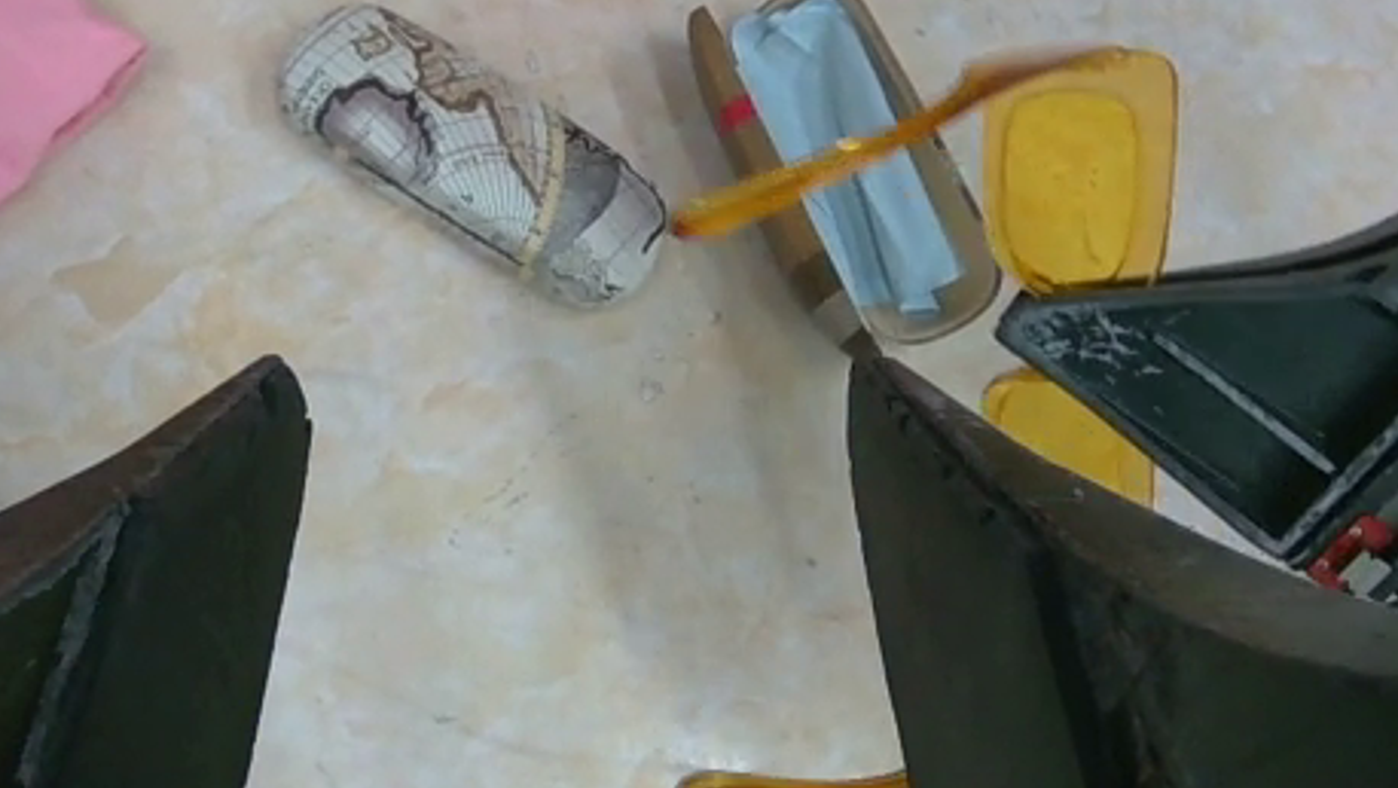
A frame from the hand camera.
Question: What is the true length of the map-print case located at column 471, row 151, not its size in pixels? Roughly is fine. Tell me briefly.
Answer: close to 15 centimetres

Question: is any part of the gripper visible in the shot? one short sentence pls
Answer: Yes, its dark jaws are in view.

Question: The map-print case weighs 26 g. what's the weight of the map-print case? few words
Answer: 26 g

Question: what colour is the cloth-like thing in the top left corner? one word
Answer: Pink

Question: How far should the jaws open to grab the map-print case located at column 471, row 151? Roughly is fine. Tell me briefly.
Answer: Maybe 6 centimetres.

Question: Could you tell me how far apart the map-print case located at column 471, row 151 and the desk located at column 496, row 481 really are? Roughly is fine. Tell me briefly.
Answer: 12 centimetres or so.

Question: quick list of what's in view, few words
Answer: map-print case, brown case with blue cloth, amber plastic pieces, pink item, dark gripper jaws

